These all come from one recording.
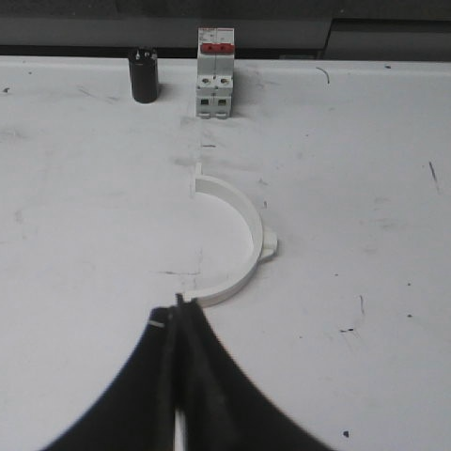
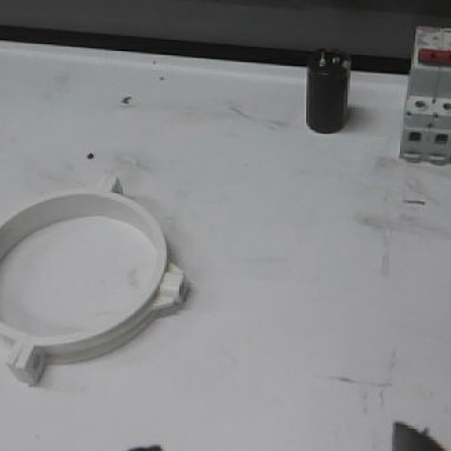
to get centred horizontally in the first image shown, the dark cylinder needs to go right.
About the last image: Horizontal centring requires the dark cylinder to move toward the left.
